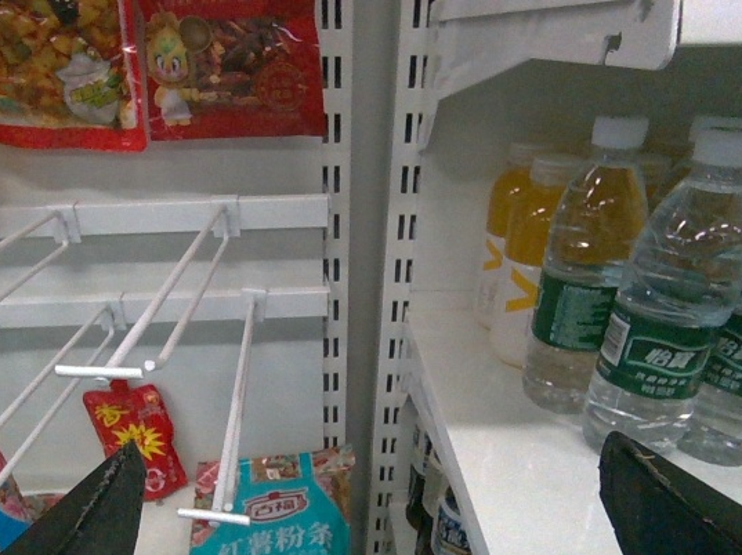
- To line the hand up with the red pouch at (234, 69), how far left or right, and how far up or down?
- left by 0.071 m and up by 0.034 m
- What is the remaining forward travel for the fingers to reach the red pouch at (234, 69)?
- about 0.404 m
